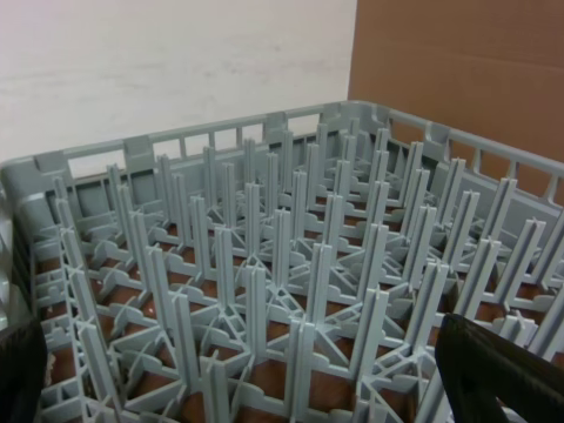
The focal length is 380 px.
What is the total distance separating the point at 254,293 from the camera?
0.249 metres

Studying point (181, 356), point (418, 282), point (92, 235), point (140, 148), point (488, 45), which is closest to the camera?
point (181, 356)

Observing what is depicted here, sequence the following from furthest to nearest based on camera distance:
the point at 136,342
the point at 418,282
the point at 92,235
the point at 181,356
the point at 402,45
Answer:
the point at 402,45 > the point at 92,235 > the point at 418,282 > the point at 136,342 > the point at 181,356

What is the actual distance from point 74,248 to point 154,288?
0.366 feet

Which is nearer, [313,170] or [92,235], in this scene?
[92,235]

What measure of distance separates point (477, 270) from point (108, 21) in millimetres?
517

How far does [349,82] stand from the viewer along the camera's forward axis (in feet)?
2.341

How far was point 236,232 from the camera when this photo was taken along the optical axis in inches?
16.39

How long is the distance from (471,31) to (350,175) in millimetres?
226

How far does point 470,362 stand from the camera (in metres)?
0.081

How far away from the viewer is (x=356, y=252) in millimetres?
391

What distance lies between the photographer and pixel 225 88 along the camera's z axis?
1.994 feet

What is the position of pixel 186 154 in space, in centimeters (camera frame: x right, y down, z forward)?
(-11.9, -7.1, 46.3)

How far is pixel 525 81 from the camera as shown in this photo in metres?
0.437

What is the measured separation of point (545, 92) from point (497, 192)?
12.7 centimetres

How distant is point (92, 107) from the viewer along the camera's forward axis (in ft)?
1.706

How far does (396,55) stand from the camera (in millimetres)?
596

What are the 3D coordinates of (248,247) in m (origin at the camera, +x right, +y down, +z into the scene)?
(-0.034, 0.036, 0.378)

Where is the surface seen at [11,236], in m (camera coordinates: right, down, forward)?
(-0.233, 0.022, 0.305)

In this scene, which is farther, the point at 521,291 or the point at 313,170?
the point at 313,170

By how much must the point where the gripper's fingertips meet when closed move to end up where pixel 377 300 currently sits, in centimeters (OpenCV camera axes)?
(6.6, 1.8, 13.9)

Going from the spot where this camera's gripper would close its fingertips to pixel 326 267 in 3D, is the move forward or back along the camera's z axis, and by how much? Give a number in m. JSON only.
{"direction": "forward", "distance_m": 0.185}

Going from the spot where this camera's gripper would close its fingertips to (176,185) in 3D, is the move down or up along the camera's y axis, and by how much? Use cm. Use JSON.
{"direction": "up", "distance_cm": 6.4}

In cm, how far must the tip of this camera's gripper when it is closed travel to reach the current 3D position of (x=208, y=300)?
23.5

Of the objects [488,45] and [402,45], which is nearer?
[488,45]

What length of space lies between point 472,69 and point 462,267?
263mm

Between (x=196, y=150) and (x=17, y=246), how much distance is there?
249mm
